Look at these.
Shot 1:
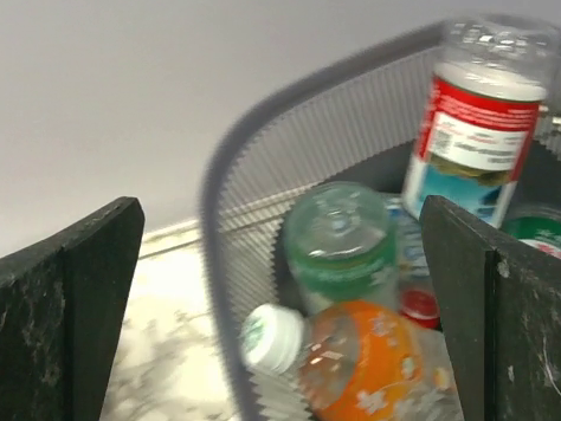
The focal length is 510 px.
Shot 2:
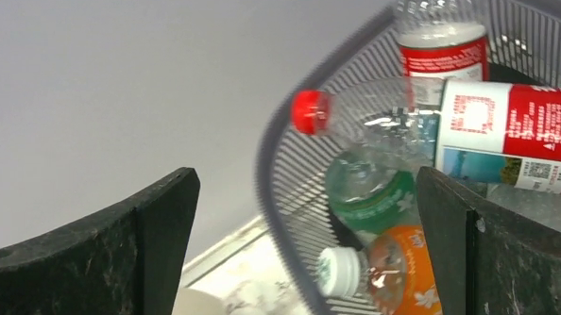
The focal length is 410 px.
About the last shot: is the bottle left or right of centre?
right

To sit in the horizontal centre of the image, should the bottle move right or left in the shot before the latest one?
left

